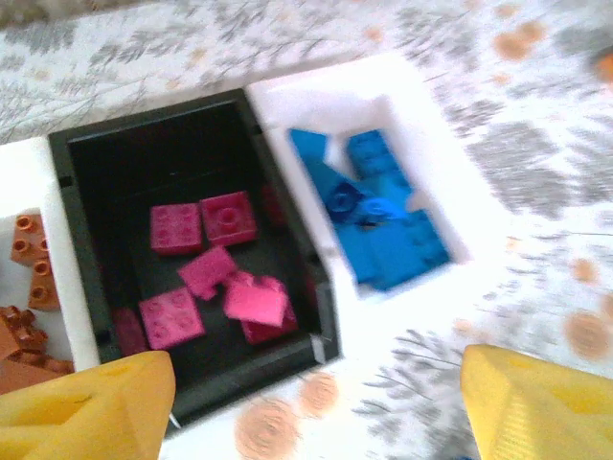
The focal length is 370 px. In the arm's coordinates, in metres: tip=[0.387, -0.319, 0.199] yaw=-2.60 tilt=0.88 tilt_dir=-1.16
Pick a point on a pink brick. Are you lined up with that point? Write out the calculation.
Pink brick: pixel (170, 316)
Spot straight below the gripper: (279, 384)
Gap right in the image ≈ -0.070 m
Gap up in the image ≈ 0.041 m
Image right, in the arm's axes = (cos(yaw), sin(yaw)) = (cos(-2.60), sin(-2.60)) = (-0.857, -0.516)
Image up, in the arm's axes = (-sin(yaw), cos(yaw)) = (0.516, -0.857)
Move = gap right · image right + gap up · image up = -0.070 · (-0.857, -0.516) + 0.041 · (0.516, -0.857) = (0.081, 0.001) m
New position = tip + move = (0.387, -0.319) + (0.081, 0.001) = (0.468, -0.318) m
Distance to move = √(0.081² + 0.001²) = 0.081 m
Lined up (within 0.02 m)? 0.081 ≥ 0.02, so no
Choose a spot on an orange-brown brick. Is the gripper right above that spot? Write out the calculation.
Orange-brown brick: pixel (31, 248)
Spot straight below the gripper: (279, 384)
Gap right in the image ≈ -0.164 m
Gap up in the image ≈ 0.083 m
Image right, in the arm's axes = (cos(yaw), sin(yaw)) = (cos(-2.60), sin(-2.60)) = (-0.857, -0.516)
Image up, in the arm's axes = (-sin(yaw), cos(yaw)) = (0.516, -0.857)
Move = gap right · image right + gap up · image up = -0.164 · (-0.857, -0.516) + 0.083 · (0.516, -0.857) = (0.183, 0.013) m
New position = tip + move = (0.387, -0.319) + (0.183, 0.013) = (0.570, -0.306) m
Distance to move = √(0.183² + 0.013²) = 0.183 m
Lined up (within 0.02 m)? 0.183 ≥ 0.02, so no
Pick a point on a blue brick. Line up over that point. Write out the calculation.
Blue brick: pixel (311, 144)
Spot straight below the gripper: (279, 384)
Gap right in the image ≈ 0.020 m
Gap up in the image ≈ 0.169 m
Image right, in the arm's axes = (cos(yaw), sin(yaw)) = (cos(-2.60), sin(-2.60)) = (-0.857, -0.516)
Image up, in the arm's axes = (-sin(yaw), cos(yaw)) = (0.516, -0.857)
Move = gap right · image right + gap up · image up = 0.020 · (-0.857, -0.516) + 0.169 · (0.516, -0.857) = (0.070, -0.155) m
New position = tip + move = (0.387, -0.319) + (0.070, -0.155) = (0.457, -0.474) m
Distance to move = √(0.070² + (-0.155)²) = 0.170 m
Already lined up (within 0.02 m)? 0.170 ≥ 0.02, so no
